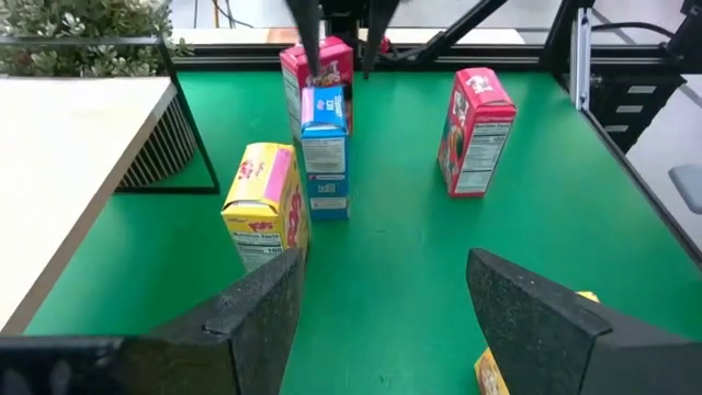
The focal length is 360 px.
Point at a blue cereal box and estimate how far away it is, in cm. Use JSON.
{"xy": [325, 136], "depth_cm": 30.1}
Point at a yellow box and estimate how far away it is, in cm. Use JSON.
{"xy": [484, 368], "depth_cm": 26.9}
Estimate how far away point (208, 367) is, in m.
0.051
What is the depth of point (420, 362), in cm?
29.2
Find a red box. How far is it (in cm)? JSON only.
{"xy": [335, 51], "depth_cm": 39.6}
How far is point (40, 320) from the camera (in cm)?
31.3
